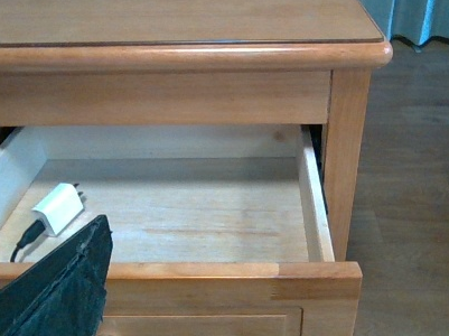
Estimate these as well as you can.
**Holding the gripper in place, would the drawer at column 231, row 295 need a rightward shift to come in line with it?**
Yes

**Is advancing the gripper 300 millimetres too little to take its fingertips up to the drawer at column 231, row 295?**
No

